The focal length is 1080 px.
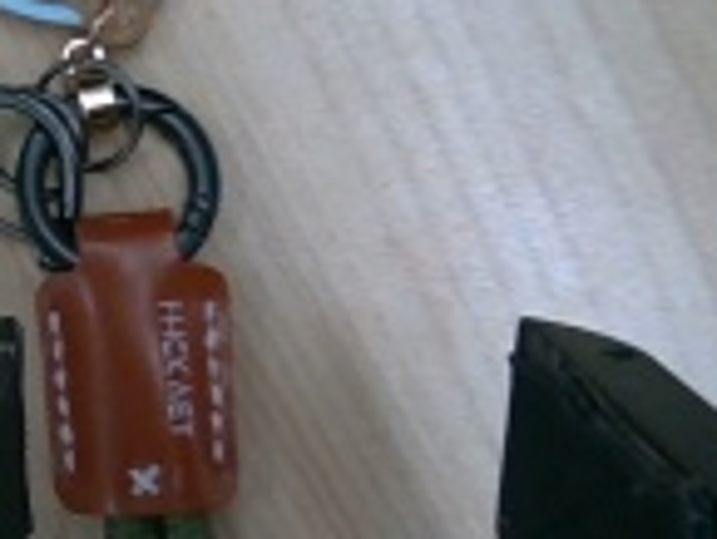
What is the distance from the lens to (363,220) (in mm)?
152

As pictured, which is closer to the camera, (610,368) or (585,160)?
(610,368)

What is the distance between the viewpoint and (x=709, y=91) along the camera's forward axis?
0.517 ft

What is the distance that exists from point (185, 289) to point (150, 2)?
40mm

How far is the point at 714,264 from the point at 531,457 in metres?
0.069

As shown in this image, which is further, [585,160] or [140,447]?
[585,160]

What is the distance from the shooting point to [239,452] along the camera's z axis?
149 mm

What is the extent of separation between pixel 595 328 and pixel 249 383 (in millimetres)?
48

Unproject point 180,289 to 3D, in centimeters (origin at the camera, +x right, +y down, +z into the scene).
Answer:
(-2.3, 0.3, 13.8)

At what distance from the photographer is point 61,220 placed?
140mm

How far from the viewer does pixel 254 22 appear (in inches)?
5.92

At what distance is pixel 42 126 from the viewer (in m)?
0.141

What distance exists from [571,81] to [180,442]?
72 mm

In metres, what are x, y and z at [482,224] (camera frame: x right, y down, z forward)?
(0.016, -0.006, 0.154)

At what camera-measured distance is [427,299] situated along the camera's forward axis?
0.500ft

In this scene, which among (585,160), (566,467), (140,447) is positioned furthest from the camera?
(585,160)

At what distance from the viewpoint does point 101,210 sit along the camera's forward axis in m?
0.147

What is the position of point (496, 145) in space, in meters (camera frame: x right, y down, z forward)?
(0.018, -0.017, 0.154)

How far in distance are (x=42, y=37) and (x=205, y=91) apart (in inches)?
0.94

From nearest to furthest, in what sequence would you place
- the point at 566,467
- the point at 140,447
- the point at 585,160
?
the point at 566,467, the point at 140,447, the point at 585,160

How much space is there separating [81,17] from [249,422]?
0.060 metres

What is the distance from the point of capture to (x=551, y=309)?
15.5 centimetres

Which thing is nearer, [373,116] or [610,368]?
[610,368]
